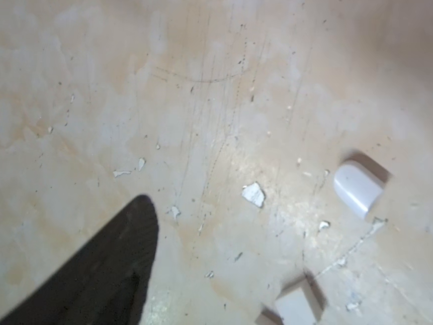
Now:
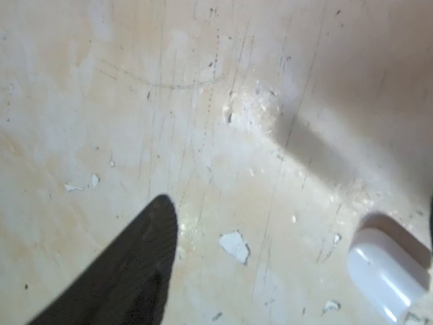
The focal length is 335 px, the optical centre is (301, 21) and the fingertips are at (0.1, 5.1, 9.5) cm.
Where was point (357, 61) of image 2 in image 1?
[336, 51]
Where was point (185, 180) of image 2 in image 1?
[217, 150]
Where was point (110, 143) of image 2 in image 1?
[157, 130]
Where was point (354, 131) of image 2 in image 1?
[336, 96]
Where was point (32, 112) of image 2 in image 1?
[90, 115]
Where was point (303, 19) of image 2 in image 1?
[302, 27]
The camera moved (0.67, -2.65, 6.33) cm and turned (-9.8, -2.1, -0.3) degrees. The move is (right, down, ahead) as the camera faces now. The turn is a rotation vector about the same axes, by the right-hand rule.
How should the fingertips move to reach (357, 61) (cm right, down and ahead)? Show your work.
Same point in image 1: (336, 51)
Lens distortion: small
Without the rotation = (336, 51) rotated by (9.8, 2.1, 0.3) degrees = (348, -6)
Shift in y = -6 - 61 = -67 px
Pixels from centre = -6 - 21 = -27 px
Depth = (focal length * move down - pixels from centre * move ahead) / shift = (335 * (-2.65) - (-27) * 6.33) / (-67) = (-887.75 - (-170.91)) / (-67) = -716.84 / (-67) = 10.7 cm
Right of the camera = (x - centre x) * depth / focal length = (357 - 301) * 10.7 / 335 = 1.8 cm
Down from the camera = (y - centre y) * depth / focal length = (61 - 21) * 10.7 / 335 = 1.3 cm
Offset = (right, down, depth) - fingertips = (1.8, 1.3, 10.7) - (0.1, 5.1, 9.5) = (1.7, -3.8, 1.2) cm
Between the fingers? no
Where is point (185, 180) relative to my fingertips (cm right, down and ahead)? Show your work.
Same point in image 1: (217, 150)
Lens distortion: small
Without the rotation = (217, 150) rotated by (9.8, 2.1, 0.3) degrees = (233, 87)
Shift in y = 87 - 180 = -93 px
Pixels from centre = 87 - 21 = 66 px
Depth = (focal length * move down - pixels from centre * move ahead) / shift = (335 * (-2.65) - 66 * 6.33) / (-93) = (-887.75 - 417.78) / (-93) = -1305.53 / (-93) = 14.0 cm
Right of the camera ~ -4.9 cm
Down from the camera ~ 6.3 cm
Offset = (right, down, depth) - fingertips = (-4.9, 6.3, 14.0) - (0.1, 5.1, 9.5) = (-5.0, 1.2, 4.5) cm
Between the fingers? no
